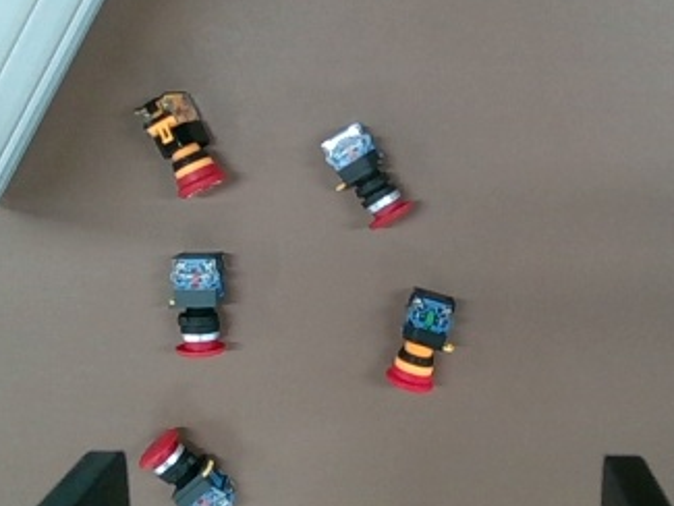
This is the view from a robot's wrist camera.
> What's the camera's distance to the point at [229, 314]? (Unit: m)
It's roughly 0.655 meters from the lens.
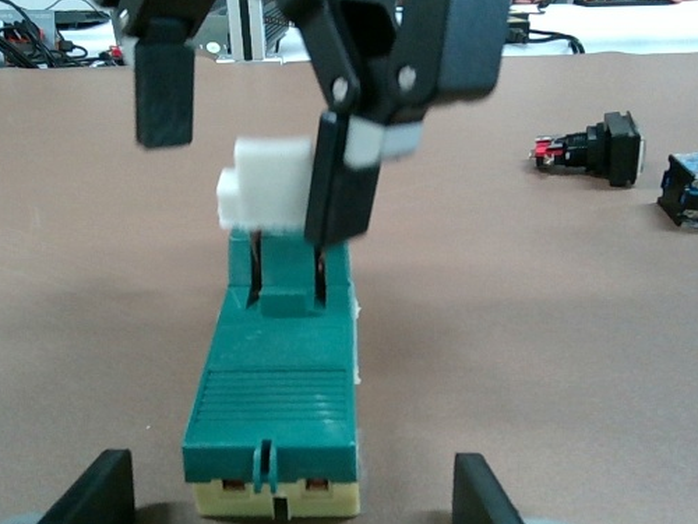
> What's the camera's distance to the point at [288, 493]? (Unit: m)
It's roughly 0.133 meters from the lens.
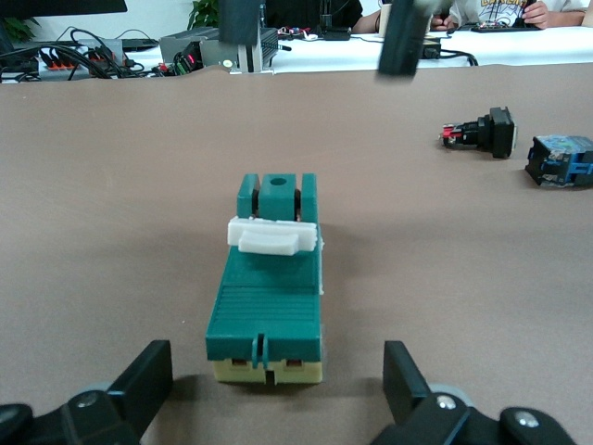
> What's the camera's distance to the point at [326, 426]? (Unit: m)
It's roughly 0.131 meters from the lens.
